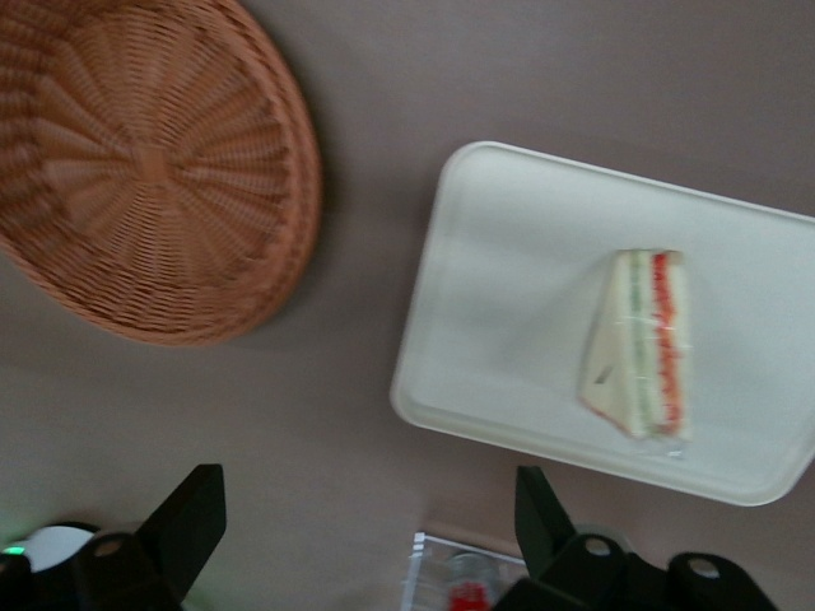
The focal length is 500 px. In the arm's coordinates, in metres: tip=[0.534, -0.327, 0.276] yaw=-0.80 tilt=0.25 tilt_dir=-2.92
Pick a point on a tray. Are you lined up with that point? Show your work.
Tray: at (527, 225)
Going straight down, the gripper lands at: (436, 254)
Error right in the image ≈ 0.073 m
Error up in the image ≈ 0.025 m
Image right, in the arm's axes = (cos(yaw), sin(yaw)) = (cos(-0.80), sin(-0.80)) = (0.697, -0.717)
Image up, in the arm's axes = (-sin(yaw), cos(yaw)) = (0.717, 0.697)
Move = error right × image right + error up × image up = 0.073 × (0.697, -0.717) + 0.025 × (0.717, 0.697) = (0.069, -0.035) m
Target = tip + move = (0.534, -0.327) + (0.069, -0.035) = (0.603, -0.362) m
Length of the move = √(0.069² + (-0.035)²) = 0.077 m
Lined up (within 0.02 m)? 0.077 ≥ 0.02, so no
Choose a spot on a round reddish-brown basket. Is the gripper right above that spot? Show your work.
Round reddish-brown basket: at (159, 159)
Going straight down, the gripper lands at: (436, 254)
Error right in the image ≈ -0.225 m
Error up in the image ≈ 0.078 m
Image right, in the arm's axes = (cos(yaw), sin(yaw)) = (cos(-0.80), sin(-0.80)) = (0.697, -0.717)
Image up, in the arm's axes = (-sin(yaw), cos(yaw)) = (0.717, 0.697)
Move = error right × image right + error up × image up = -0.225 × (0.697, -0.717) + 0.078 × (0.717, 0.697) = (-0.101, 0.216) m
Target = tip + move = (0.534, -0.327) + (-0.101, 0.216) = (0.433, -0.111) m
Length of the move = √((-0.101)² + 0.216²) = 0.238 m
Lined up (within 0.02 m)? 0.238 ≥ 0.02, so no
